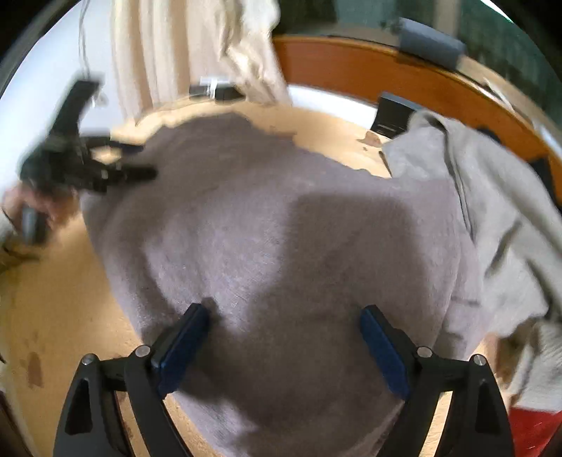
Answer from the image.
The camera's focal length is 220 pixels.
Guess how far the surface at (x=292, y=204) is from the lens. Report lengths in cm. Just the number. 16.4
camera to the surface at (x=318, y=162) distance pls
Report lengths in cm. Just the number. 21.7
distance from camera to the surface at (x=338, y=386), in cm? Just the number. 8.7
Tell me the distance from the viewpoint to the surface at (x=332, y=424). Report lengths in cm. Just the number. 7.5
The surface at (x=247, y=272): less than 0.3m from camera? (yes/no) yes
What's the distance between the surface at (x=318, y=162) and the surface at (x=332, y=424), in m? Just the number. 0.225
